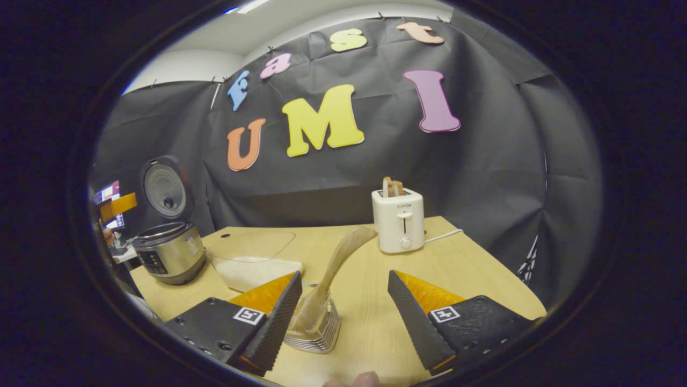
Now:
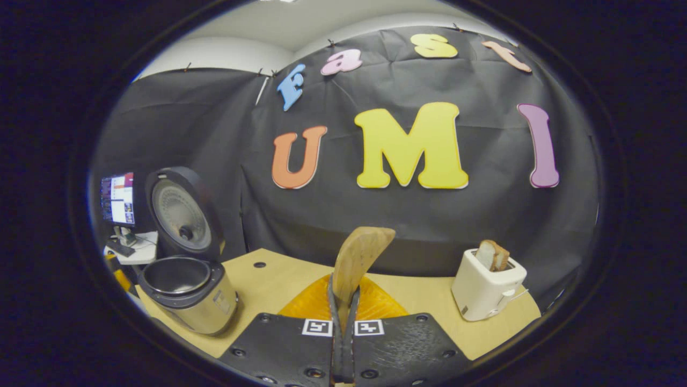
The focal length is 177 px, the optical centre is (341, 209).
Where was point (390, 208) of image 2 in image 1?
[312, 167]
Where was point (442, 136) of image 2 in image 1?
[343, 109]
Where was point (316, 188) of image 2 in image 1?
[260, 164]
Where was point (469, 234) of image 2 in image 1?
[373, 176]
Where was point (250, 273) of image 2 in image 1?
[219, 240]
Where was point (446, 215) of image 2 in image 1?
[354, 166]
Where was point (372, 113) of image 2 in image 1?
[294, 102]
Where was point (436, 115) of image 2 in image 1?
[337, 95]
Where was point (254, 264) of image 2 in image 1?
[221, 236]
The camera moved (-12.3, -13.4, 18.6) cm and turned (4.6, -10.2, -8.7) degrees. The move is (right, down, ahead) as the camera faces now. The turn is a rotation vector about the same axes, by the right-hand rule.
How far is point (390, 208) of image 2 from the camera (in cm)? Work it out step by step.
Same point in image 1: (312, 167)
Lens distortion: too large to triangulate
Depth by eye ≈ 54.3 cm
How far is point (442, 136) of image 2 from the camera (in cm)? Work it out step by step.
Same point in image 1: (343, 109)
Lens distortion: too large to triangulate
Depth by eye ≈ 42.0 cm
